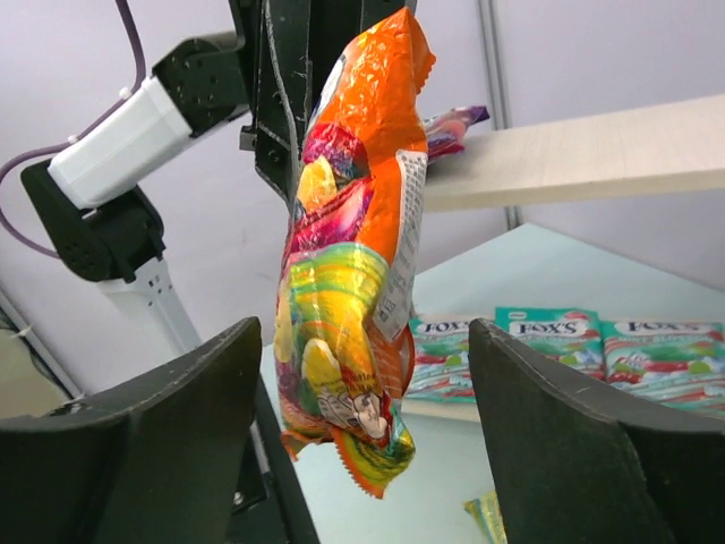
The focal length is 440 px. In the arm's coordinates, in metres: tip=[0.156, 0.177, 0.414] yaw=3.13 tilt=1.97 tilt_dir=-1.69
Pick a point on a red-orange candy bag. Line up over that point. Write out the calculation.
Red-orange candy bag: pixel (343, 339)
Where the gripper would land: (363, 324)
Gap right in the picture ≈ -0.002 m
Gap up in the picture ≈ -0.026 m
Picture right, in the arm's axes = (cos(yaw), sin(yaw)) = (cos(3.13), sin(3.13)) = (-1.000, 0.012)
Picture up, in the arm's axes = (-sin(yaw), cos(yaw)) = (-0.012, -1.000)
Move = gap right * picture right + gap up * picture up = -0.002 * (-1.000, 0.012) + (-0.026) * (-0.012, -1.000) = (0.002, 0.026) m
New position = tip + move = (0.156, 0.177) + (0.002, 0.026) = (0.158, 0.203) m
Distance to move = sqrt(0.002^2 + 0.026^2) = 0.026 m
Lined up to begin with (within 0.02 m)? 0.026 >= 0.02, so no
